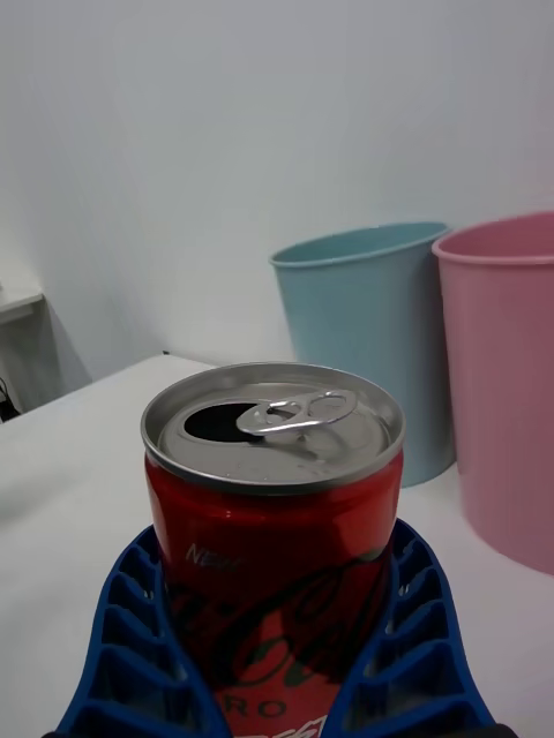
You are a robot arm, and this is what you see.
Prompt: how far is it the spot at (221, 234) to the spot at (521, 526)
(1) 305 mm (2) 540 mm
Response: (2)

Prompt: how far is it the spot at (19, 573) to the spot at (350, 210)
(1) 494 mm (2) 123 mm (3) 246 mm
Response: (1)

Prompt: how far is it the spot at (109, 24) to the spot at (375, 347)
(1) 139 mm (2) 660 mm (3) 63 mm (4) 302 mm
Response: (2)

Prompt: what is distance of the spot at (221, 234) to the camera
(1) 675 mm (2) 2636 mm (3) 5209 mm (4) 1334 mm
Response: (1)

Prompt: Tell me the distance between the camera and the spot at (109, 24).
(1) 1744 mm (2) 1075 mm (3) 663 mm
Response: (3)

Prompt: What is the distance between the camera and the spot at (19, 573)?
(1) 414 mm (2) 208 mm
Response: (1)

Prompt: Which object lies further away from the lens, the spot at (521, 526) or the spot at (350, 210)?
(1) the spot at (350, 210) (2) the spot at (521, 526)
Response: (1)

